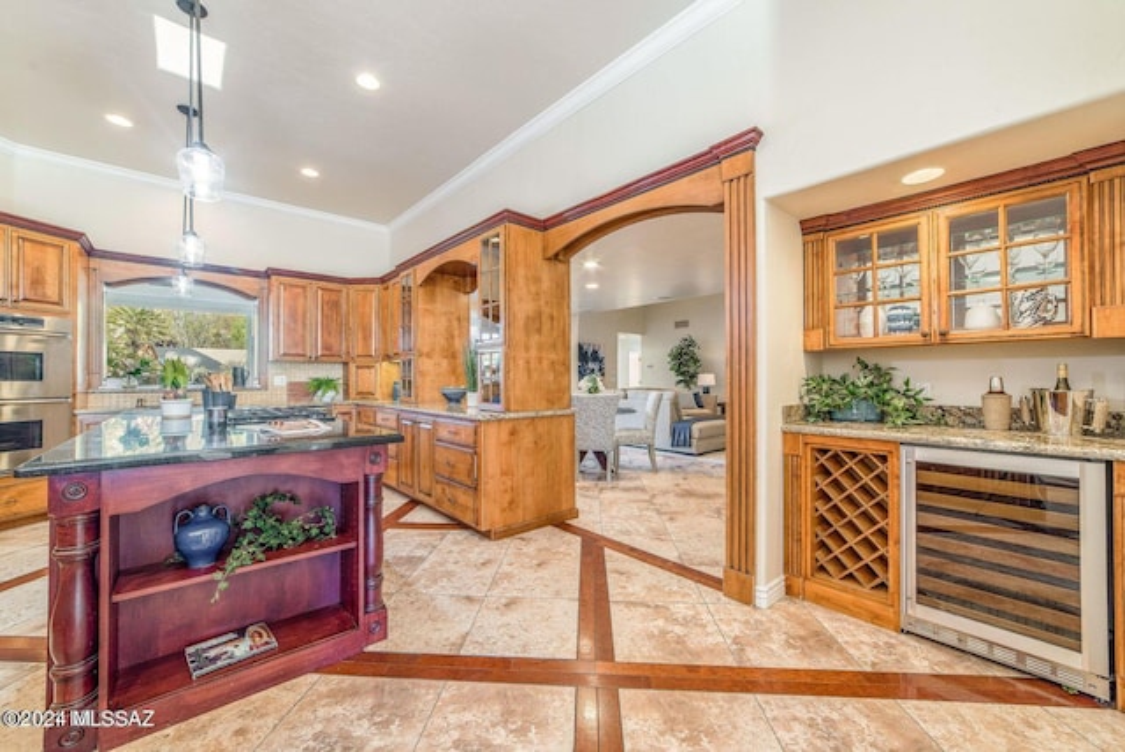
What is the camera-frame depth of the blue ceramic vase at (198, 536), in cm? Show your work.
Opposite edges: (202, 503), (202, 568)
Physical span parallel to the image plane ≈ 24.5 cm
Span in the image = 568 − 503 = 65 px
Focal length ≈ 450 px
Distance from the camera = focal length × physical span ÷ span in the image = 450 × 24.5 ÷ 65 = 169.6 cm
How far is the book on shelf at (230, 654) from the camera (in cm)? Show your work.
Opposite edges: (186, 665), (273, 633)
Physical span parallel to the image plane ≈ 36.7 cm
Span in the image = √((273 − 186)² + (665 − 633)²) = 93 px
Distance from the camera = focal length × physical span ÷ span in the image = 450 × 36.7 ÷ 93 = 177.6 cm
